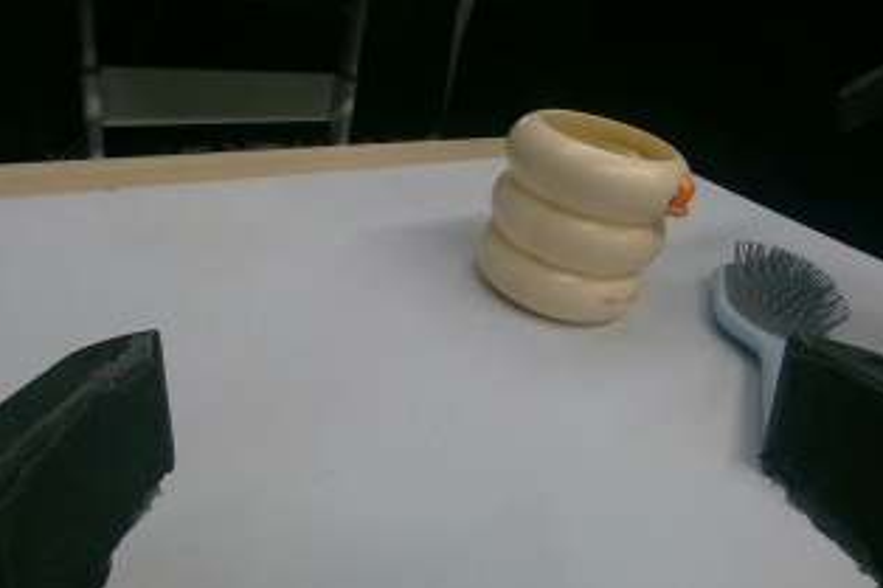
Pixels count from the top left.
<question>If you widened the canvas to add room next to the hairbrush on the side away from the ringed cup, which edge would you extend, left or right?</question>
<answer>right</answer>
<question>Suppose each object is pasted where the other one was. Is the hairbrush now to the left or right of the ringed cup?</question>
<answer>left</answer>
